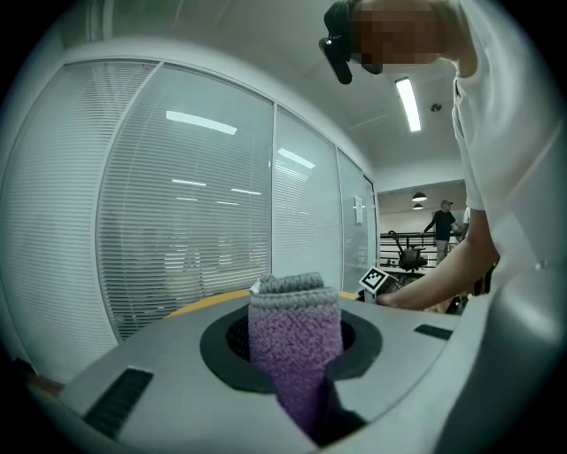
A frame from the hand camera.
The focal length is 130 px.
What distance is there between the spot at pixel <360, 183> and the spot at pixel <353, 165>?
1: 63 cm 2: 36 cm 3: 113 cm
2
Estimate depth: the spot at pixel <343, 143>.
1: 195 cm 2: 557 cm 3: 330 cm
1
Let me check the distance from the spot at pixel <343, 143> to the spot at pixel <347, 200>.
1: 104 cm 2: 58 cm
1
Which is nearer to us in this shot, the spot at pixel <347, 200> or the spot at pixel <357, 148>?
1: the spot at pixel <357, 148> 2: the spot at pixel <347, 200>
2
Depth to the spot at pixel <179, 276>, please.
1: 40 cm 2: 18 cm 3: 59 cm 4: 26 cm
3
